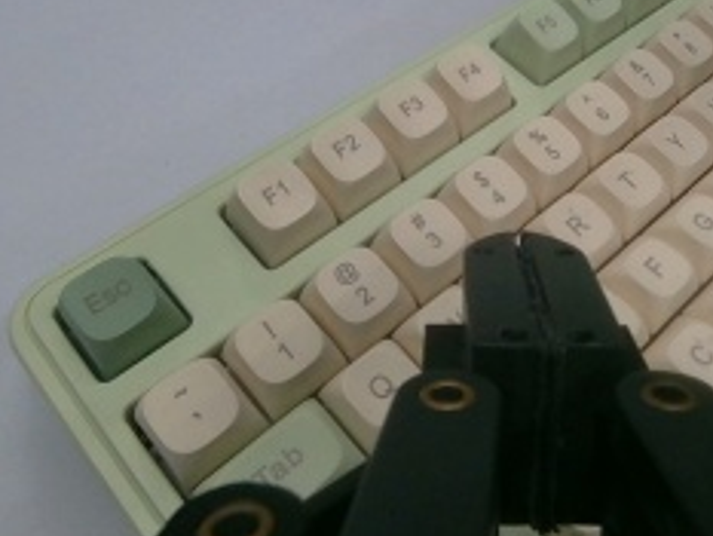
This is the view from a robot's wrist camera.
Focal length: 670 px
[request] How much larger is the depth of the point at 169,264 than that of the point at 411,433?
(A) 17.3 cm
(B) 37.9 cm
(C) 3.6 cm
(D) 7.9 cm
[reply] D
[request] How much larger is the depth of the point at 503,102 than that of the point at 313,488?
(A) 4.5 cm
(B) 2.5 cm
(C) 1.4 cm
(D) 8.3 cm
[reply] A
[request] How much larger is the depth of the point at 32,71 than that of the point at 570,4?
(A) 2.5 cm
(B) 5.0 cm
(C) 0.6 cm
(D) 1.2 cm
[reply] B
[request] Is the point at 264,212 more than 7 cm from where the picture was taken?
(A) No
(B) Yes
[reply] B
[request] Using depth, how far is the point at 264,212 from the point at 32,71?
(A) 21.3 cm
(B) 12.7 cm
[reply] B
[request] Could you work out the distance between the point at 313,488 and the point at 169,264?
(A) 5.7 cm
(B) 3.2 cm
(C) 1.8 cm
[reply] A
